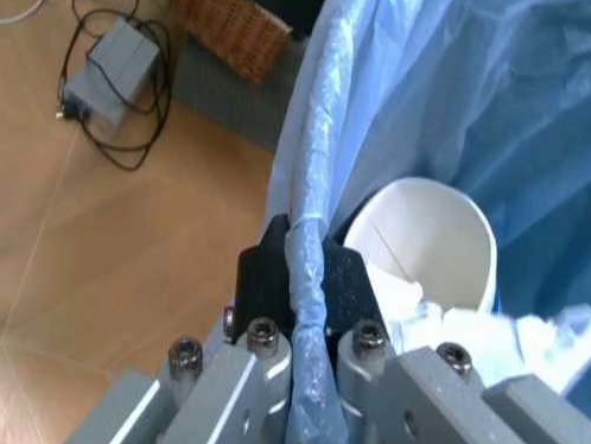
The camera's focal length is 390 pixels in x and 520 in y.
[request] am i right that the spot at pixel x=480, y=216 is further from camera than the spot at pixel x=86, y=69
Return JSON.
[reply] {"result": false}
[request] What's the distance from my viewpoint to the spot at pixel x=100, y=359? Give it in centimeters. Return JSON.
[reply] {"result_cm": 76.2}
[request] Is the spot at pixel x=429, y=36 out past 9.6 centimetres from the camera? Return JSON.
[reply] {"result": true}
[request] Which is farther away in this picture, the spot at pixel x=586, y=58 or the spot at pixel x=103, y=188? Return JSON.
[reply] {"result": "spot at pixel x=103, y=188"}
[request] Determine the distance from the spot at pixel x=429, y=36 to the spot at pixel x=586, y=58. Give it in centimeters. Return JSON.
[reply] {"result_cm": 7.2}
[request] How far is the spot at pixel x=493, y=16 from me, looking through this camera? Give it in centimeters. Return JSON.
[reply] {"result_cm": 17.8}
